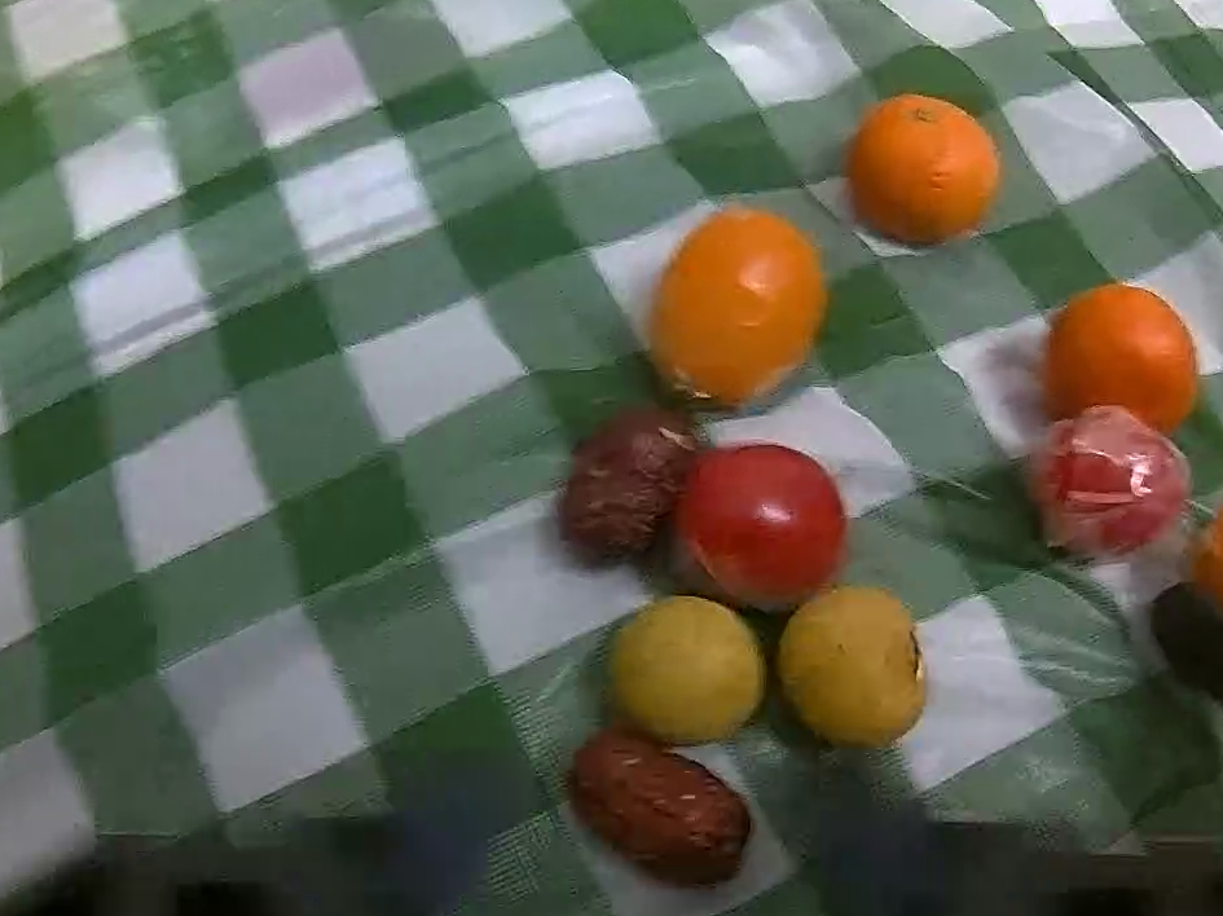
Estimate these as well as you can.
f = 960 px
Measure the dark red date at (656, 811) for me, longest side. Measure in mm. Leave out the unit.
33
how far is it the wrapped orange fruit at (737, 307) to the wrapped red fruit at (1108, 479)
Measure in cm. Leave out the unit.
7.9
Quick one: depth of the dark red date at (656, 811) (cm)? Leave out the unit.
15.3
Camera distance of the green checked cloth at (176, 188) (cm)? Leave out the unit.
22.6
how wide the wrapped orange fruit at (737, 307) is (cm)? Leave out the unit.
3.4
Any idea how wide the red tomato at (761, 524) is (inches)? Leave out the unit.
1.2
